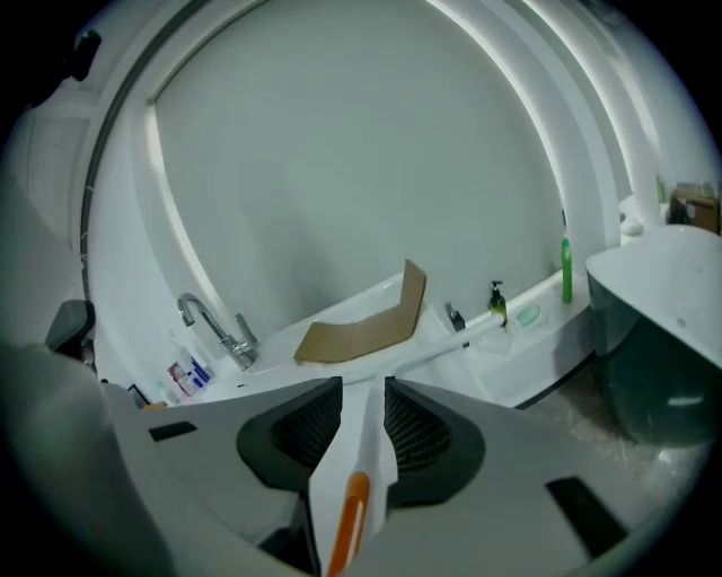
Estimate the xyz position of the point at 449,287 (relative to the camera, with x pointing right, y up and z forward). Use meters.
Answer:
(0.313, 0.006, 0.568)

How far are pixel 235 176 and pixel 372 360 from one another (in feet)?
2.413

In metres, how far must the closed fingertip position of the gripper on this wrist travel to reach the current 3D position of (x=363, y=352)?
0.154

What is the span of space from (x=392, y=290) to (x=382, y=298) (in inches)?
1.02

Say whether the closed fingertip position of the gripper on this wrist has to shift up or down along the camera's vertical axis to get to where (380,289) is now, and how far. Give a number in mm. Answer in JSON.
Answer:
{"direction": "up", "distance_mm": 54}

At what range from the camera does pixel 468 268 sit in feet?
1.773

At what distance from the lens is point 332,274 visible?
0.573 meters

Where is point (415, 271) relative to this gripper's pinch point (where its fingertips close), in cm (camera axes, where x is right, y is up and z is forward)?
(9.0, 8.2, 14.8)

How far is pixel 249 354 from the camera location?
433 mm

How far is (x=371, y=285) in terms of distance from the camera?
0.578m

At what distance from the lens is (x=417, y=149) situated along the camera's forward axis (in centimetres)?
42.2

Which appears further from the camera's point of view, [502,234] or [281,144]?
[502,234]

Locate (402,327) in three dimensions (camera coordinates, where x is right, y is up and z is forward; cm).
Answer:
(6.5, -6.1, 26.8)

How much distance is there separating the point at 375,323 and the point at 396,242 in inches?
12.37

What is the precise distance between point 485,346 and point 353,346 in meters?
0.521

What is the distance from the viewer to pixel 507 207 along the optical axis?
1.495ft

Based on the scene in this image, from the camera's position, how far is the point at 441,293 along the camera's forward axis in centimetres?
57.6

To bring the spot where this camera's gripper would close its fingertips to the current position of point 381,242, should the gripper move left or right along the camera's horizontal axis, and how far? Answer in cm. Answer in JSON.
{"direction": "right", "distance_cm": 7.1}

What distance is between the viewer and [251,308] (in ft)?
2.084

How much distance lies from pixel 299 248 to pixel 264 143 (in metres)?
0.398

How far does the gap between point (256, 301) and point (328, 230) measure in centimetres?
41.0

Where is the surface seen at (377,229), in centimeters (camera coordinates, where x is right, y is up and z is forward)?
(4.9, 19.0, 51.7)

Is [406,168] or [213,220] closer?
[406,168]

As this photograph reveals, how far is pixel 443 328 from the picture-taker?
8.21 inches
